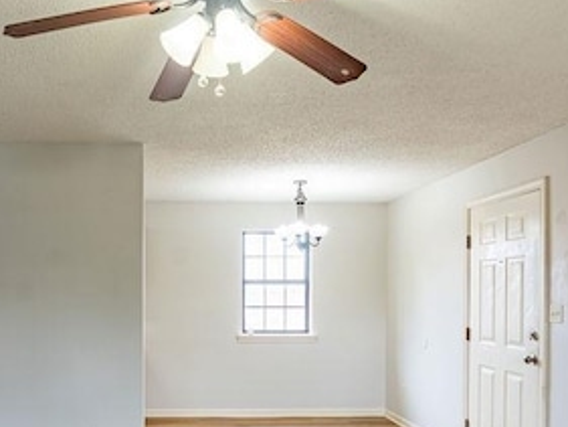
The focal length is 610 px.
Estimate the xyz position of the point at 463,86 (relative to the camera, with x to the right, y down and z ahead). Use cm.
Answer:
(86, -60, 330)

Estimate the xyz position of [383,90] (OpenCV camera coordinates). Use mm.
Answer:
(473, -598, 3301)

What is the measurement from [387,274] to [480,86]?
3.98 metres

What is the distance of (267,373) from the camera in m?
6.67

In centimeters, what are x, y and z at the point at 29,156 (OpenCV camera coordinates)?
(-175, -39, 405)

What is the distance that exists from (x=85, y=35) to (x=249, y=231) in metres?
4.54

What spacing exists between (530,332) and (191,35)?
3.34 metres

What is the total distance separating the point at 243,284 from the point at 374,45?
445 centimetres

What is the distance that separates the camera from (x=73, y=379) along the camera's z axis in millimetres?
3873

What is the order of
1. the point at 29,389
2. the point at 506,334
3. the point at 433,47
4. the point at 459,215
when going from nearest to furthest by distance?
the point at 433,47, the point at 29,389, the point at 506,334, the point at 459,215

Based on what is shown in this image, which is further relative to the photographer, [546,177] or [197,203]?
[197,203]

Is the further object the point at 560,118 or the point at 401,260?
the point at 401,260

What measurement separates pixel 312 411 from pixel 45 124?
176 inches

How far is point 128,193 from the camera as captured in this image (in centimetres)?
410

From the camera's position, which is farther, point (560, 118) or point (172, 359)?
point (172, 359)

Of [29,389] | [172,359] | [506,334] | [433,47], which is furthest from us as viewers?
[172,359]

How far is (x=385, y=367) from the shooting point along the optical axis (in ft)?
22.7

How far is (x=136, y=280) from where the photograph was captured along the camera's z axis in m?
4.02

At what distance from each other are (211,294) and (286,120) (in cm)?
338

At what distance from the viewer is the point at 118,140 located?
13.3 feet

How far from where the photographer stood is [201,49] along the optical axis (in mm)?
1885

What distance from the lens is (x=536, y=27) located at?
265cm

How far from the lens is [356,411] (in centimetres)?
677
